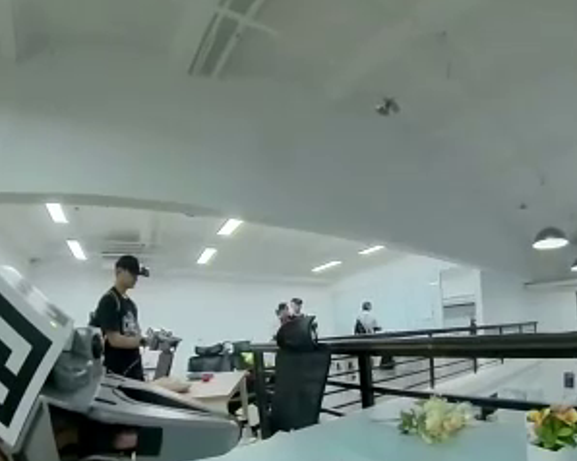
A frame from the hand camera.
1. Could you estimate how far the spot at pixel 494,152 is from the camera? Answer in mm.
Approx. 3256 millimetres
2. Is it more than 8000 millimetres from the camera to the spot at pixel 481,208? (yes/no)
No
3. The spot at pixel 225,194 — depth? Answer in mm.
Approx. 2967 millimetres
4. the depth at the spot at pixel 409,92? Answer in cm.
Approx. 292.0 centimetres
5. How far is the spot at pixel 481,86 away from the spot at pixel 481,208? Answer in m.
Approx. 2.250 metres
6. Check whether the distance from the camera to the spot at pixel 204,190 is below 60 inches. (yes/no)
No
